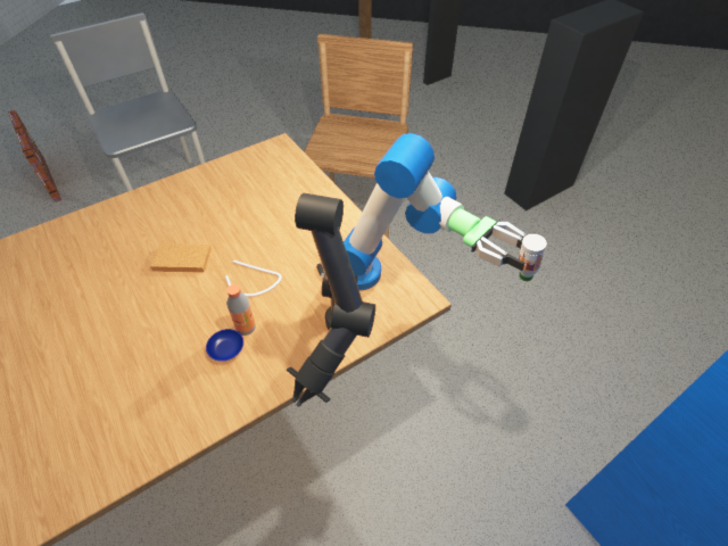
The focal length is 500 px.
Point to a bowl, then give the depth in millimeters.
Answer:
(224, 345), 1235 millimeters

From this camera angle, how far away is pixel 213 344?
1.233 m

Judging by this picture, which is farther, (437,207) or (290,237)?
(290,237)

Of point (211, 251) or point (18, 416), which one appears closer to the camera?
point (18, 416)

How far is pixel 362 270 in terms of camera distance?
1277 millimetres

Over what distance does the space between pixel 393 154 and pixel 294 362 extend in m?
0.549

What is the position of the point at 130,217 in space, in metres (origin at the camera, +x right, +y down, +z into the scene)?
(-0.717, -0.169, 1.535)

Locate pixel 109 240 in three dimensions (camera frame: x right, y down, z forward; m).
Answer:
(-0.749, -0.095, 1.473)

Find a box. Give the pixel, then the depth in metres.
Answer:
(181, 257), 1.399 metres

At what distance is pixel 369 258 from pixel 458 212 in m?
0.265

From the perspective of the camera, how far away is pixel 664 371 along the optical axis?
207.4 cm

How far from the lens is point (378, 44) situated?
2.163 meters

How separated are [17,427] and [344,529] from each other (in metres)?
1.057

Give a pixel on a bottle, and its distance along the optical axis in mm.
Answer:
[531,255], 1016 mm

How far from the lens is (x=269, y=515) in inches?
67.96

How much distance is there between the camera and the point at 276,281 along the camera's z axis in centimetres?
136.2

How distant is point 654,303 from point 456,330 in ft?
3.077

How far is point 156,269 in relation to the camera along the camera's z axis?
138.6cm

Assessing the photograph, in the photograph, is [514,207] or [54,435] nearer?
[54,435]

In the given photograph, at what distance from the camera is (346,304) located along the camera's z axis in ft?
2.981
